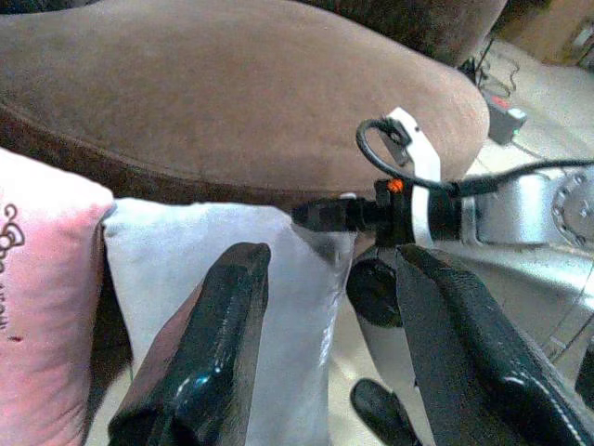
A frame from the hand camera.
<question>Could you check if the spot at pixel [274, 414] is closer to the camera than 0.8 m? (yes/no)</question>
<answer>Yes.</answer>
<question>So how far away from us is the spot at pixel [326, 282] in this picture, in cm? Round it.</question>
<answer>Approx. 37 cm.</answer>
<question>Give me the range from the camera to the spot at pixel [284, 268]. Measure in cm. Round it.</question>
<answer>Approx. 35 cm.</answer>
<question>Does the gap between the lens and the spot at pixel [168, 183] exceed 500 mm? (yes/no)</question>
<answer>No.</answer>
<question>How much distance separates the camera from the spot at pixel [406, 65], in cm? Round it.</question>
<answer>Approx. 57 cm.</answer>
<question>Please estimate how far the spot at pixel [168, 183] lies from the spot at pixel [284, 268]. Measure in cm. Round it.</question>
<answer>Approx. 14 cm.</answer>
